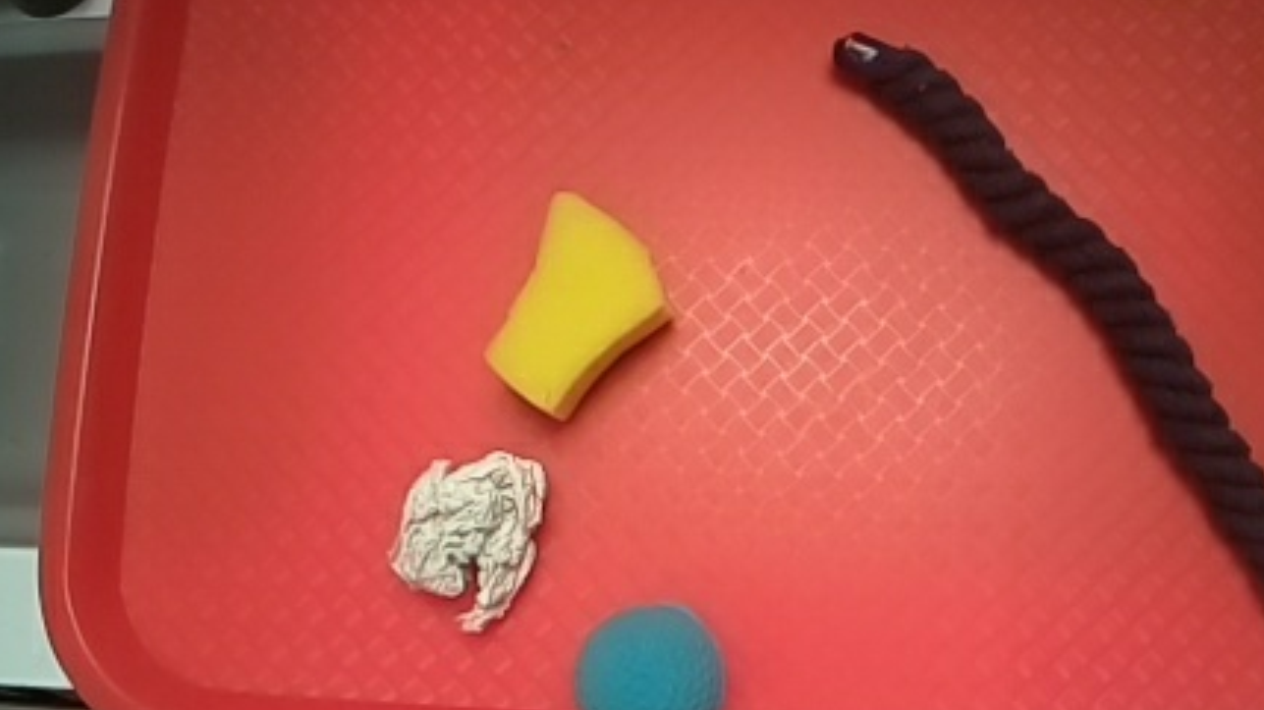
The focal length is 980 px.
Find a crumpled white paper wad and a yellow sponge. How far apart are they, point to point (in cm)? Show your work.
Crumpled white paper wad: pixel (469, 534), depth ≈ 28.3 cm
Yellow sponge: pixel (576, 307), depth ≈ 27.3 cm
Difference in the image plane ≈ 7.2 cm
Depth difference = 28.3 - 27.3 = 1.0 cm
Distance = sqrt(difference in the image plane^2 + depth difference^2) = sqrt(7.2^2 + 1.0^2) = 7.3 cm
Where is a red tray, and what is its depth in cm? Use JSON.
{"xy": [293, 136], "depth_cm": 31.4}
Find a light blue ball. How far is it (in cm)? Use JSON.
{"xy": [649, 679], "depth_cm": 26.8}
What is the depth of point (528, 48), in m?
0.312
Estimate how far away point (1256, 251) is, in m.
0.294
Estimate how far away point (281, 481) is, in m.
0.303
